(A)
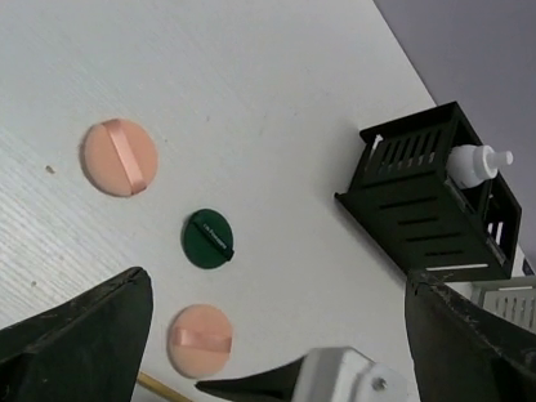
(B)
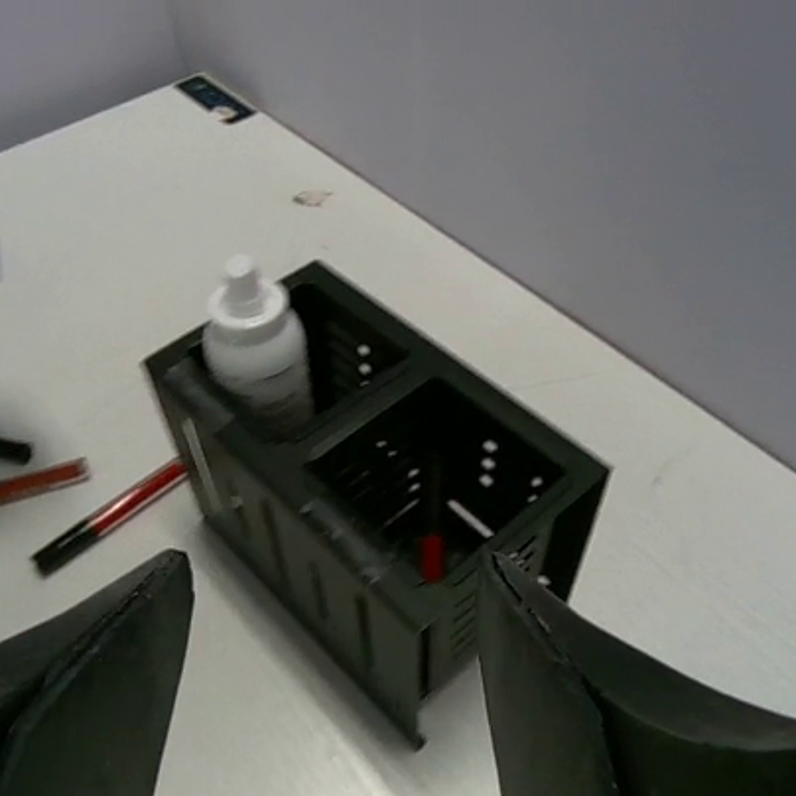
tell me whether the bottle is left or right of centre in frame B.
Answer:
left
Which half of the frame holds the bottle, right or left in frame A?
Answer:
right
